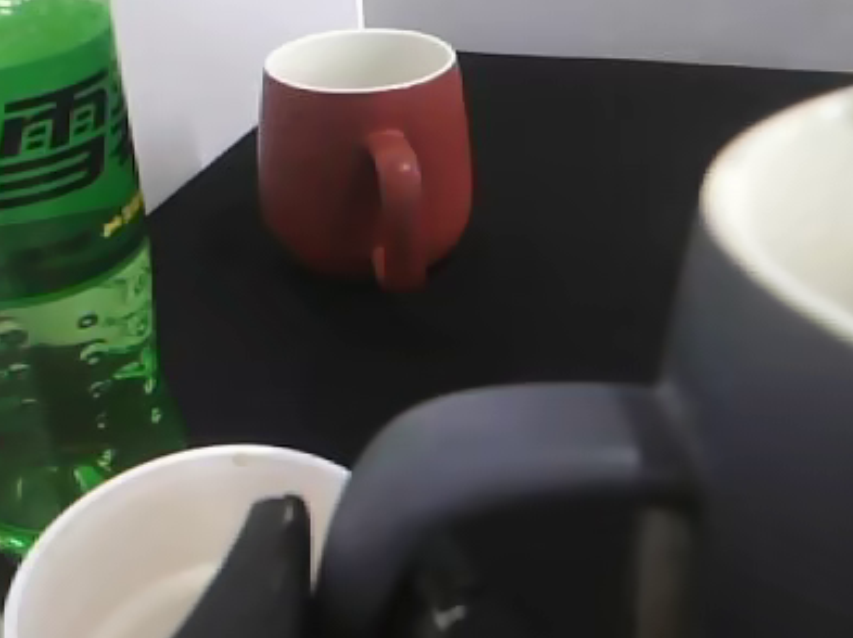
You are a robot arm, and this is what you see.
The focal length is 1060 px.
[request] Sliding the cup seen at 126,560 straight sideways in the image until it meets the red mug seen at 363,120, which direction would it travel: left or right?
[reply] Right.
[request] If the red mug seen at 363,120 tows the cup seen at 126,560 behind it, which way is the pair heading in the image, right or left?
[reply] Right.
